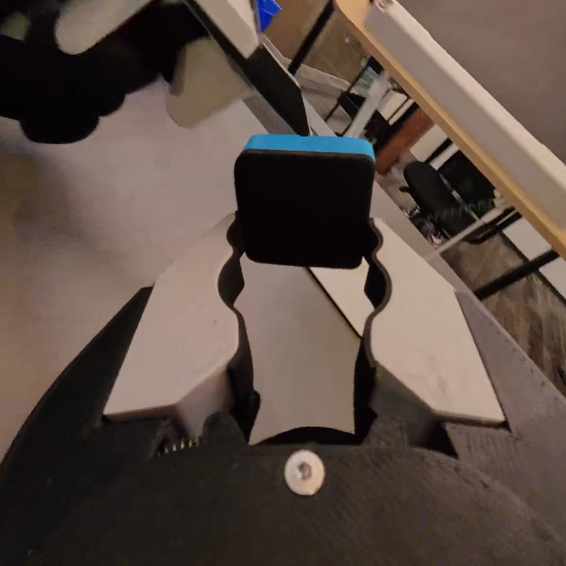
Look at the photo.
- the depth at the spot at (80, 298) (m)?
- 0.175 meters
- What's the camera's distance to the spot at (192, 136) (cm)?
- 30.1 centimeters
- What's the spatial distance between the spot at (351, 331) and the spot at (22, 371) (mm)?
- 211 millimeters
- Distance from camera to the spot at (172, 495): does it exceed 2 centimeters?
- Yes
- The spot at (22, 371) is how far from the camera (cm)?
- 14.9 centimeters
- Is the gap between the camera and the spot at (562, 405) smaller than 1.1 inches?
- No
